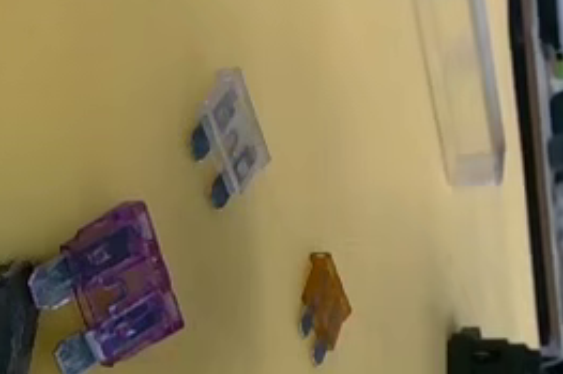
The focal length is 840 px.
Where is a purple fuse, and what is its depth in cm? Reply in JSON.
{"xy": [110, 268], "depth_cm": 10.2}
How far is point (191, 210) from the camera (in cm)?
13.2
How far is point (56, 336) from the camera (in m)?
0.099
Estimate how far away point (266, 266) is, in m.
0.159
